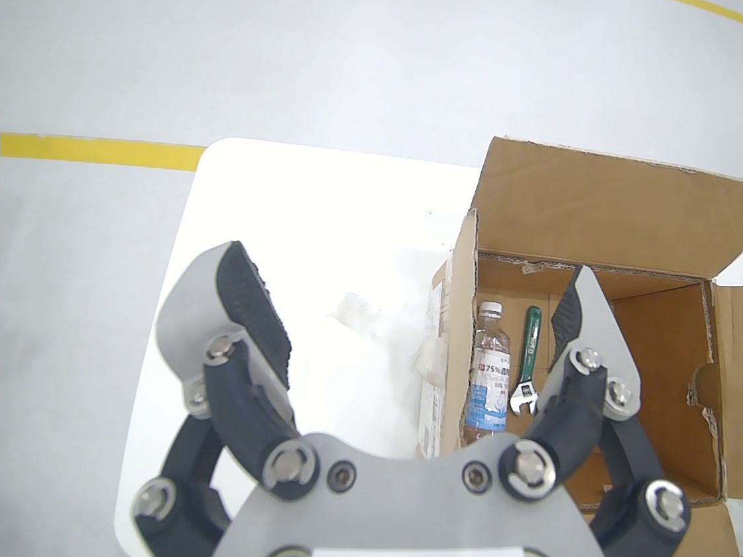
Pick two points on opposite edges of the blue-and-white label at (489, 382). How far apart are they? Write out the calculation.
Actual span ≈ 9.2 cm
Edges: (484, 428), (494, 351)
Span in the image = √((494 − 484)² + (428 − 351)²) = 78 px
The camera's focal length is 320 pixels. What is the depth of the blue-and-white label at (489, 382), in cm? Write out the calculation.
Depth = focal length × actual span / span in the image = 320 × 9.2 / 78 = 37.7 cm
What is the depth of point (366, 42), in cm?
132.7
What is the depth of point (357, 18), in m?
1.355
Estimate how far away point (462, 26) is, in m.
1.414
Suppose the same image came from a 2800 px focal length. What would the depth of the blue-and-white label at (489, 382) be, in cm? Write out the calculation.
Depth = focal length × actual span / span in the image = 2800 × 9.2 / 78 = 330.3 cm
